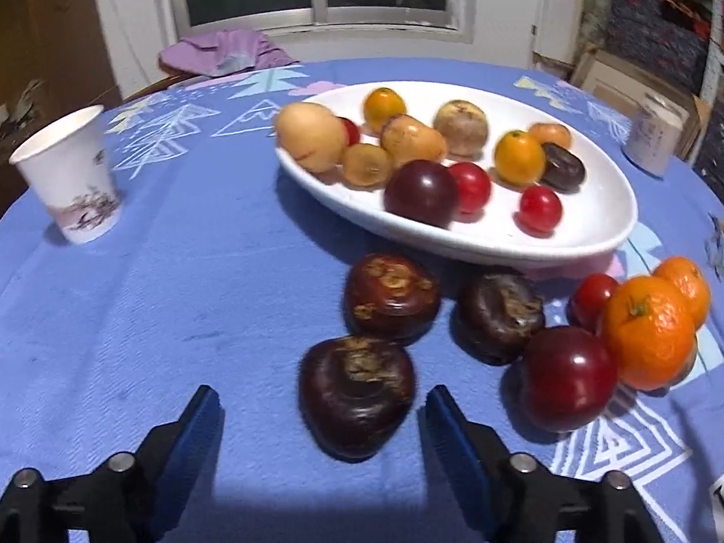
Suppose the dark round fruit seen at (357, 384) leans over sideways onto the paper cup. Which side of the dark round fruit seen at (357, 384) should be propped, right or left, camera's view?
left
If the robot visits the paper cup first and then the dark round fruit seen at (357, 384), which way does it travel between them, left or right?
right
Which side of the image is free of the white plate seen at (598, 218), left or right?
left
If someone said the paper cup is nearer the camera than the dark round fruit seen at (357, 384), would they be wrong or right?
wrong
